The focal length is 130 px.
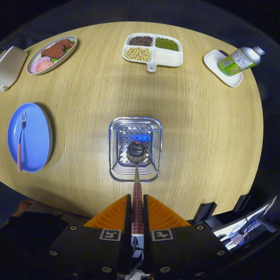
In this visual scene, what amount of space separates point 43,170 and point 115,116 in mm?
264

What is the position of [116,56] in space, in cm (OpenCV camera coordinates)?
(-5.9, -25.0, 25.7)

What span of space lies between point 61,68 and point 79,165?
31.5cm

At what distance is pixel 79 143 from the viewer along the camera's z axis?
0.266m

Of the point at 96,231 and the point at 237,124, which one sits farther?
the point at 237,124

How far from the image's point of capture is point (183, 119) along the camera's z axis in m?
0.265

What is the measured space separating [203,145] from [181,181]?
0.108 meters

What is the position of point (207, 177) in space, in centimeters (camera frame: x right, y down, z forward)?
(16.9, 10.5, 27.4)

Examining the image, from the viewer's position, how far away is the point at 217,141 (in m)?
0.269

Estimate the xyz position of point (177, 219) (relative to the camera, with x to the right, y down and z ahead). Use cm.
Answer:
(3.1, 7.4, 8.1)

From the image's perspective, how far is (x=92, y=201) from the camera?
0.274 m

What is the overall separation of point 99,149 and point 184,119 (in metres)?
0.202

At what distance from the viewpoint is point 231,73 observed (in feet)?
0.753

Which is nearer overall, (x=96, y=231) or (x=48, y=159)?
(x=96, y=231)

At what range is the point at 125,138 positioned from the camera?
24.6 centimetres

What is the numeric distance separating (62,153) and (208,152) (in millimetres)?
348

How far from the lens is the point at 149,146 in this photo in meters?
0.252

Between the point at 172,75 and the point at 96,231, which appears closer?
the point at 96,231

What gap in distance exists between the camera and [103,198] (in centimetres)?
27.3

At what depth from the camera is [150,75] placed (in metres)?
0.259

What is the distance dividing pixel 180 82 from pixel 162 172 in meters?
0.241
